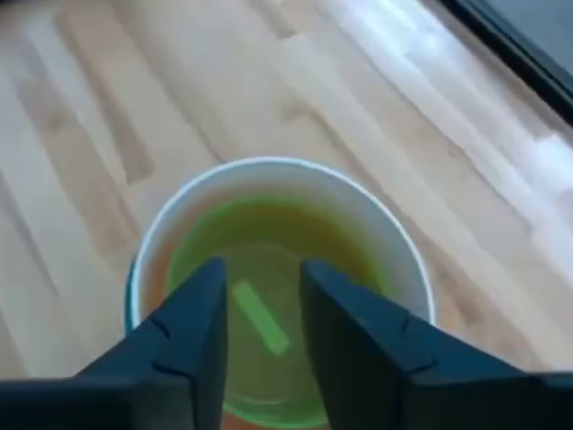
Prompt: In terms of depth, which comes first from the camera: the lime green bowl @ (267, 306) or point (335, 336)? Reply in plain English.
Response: Of the lime green bowl @ (267, 306) and point (335, 336), the lower depth value goes to point (335, 336).

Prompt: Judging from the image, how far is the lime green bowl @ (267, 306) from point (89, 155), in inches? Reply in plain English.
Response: The actual distance between the lime green bowl @ (267, 306) and point (89, 155) is close to 10.3 in.

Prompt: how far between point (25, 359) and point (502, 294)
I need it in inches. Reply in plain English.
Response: The vector from point (25, 359) to point (502, 294) has a length of 16.3 in.

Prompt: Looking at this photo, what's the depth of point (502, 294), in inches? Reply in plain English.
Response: Measured from the camera, point (502, 294) is 17.5 in away.

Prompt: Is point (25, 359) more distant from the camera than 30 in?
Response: Nope.

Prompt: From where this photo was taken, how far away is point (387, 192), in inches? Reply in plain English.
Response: Point (387, 192) has a depth from the camera of 18.5 in.

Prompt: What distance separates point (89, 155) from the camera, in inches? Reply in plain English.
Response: The photo places point (89, 155) at a depth of 17.1 in.

